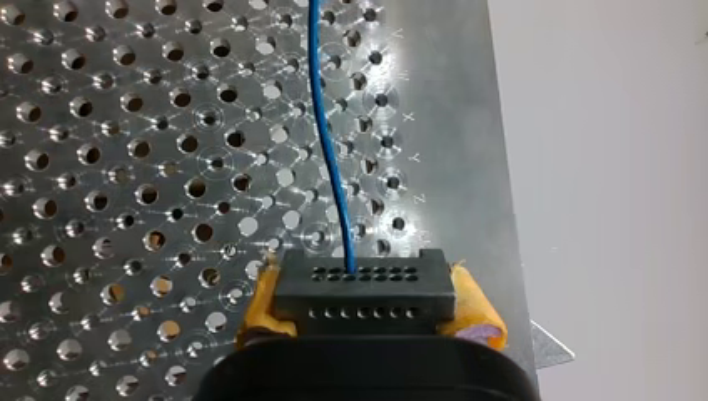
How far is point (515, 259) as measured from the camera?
0.257 m

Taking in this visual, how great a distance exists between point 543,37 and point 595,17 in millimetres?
34

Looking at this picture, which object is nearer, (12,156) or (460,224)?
(12,156)

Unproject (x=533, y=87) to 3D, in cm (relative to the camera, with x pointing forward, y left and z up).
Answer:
(27.1, -9.5, 6.8)

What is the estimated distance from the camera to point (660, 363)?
0.299m

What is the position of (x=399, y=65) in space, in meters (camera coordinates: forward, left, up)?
(0.243, -0.021, 0.072)

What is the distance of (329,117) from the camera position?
23.6 centimetres

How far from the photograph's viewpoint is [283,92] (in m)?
0.231

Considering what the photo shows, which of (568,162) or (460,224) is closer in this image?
(460,224)

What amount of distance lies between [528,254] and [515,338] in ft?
0.154

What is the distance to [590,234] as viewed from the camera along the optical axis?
284 mm

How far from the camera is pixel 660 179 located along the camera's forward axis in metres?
0.293

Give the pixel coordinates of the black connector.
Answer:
[363,284]

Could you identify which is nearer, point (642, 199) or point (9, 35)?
point (9, 35)

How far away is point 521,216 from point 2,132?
0.247m

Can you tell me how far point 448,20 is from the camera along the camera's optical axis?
24.8cm

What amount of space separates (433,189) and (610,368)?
0.153 metres

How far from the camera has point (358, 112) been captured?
238 millimetres
